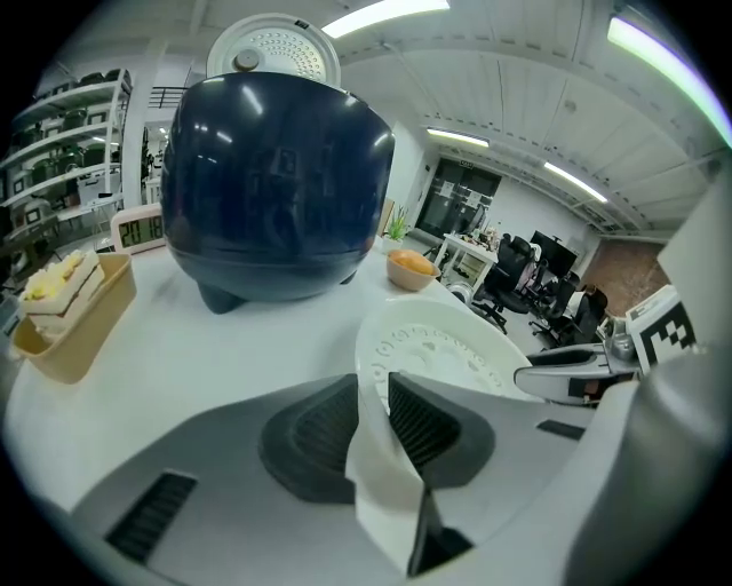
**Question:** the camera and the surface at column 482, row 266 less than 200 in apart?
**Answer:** yes

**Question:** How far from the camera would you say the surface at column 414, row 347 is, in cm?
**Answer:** about 16.5 cm

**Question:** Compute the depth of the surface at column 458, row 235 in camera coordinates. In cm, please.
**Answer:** about 189.9 cm

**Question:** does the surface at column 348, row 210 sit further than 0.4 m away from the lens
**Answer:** no

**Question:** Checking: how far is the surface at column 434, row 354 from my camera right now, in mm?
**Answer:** about 167 mm

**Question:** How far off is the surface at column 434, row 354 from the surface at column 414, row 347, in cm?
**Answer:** about 2.4 cm

